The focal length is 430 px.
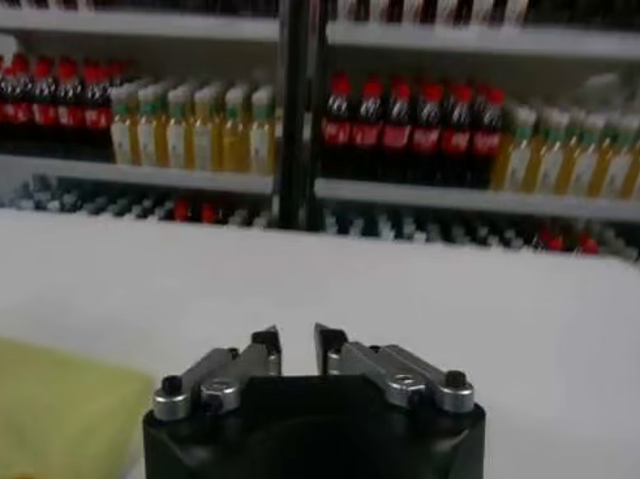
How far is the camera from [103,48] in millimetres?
1284

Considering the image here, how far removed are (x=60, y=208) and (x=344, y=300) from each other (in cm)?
105.8

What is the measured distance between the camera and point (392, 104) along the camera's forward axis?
1.034m

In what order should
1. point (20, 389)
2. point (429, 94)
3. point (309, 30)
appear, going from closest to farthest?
point (20, 389) → point (309, 30) → point (429, 94)

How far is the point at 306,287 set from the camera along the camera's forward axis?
0.471m

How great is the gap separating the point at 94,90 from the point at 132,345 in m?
0.917

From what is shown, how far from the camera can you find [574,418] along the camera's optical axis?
33.0cm

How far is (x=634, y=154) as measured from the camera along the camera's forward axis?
1.035 m

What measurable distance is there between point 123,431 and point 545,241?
3.692ft

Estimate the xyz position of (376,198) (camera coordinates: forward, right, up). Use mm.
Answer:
(1073, 135, 100)

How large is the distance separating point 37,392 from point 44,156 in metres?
1.011

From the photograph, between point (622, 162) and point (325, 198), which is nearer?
point (622, 162)

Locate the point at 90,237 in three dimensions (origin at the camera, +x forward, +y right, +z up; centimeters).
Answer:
(53.4, -29.5, 0.2)

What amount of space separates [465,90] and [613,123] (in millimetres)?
333

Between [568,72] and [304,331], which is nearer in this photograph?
[304,331]

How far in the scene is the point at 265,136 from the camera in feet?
3.463

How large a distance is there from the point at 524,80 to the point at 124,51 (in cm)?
118.4

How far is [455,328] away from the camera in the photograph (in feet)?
1.389

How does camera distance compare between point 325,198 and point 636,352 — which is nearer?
point 636,352

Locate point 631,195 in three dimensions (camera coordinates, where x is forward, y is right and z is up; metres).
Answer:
(1.066, 0.730, 0.102)

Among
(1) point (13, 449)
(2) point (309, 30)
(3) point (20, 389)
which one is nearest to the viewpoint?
(1) point (13, 449)

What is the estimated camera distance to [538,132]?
3.437 ft

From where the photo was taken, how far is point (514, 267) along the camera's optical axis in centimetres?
55.2
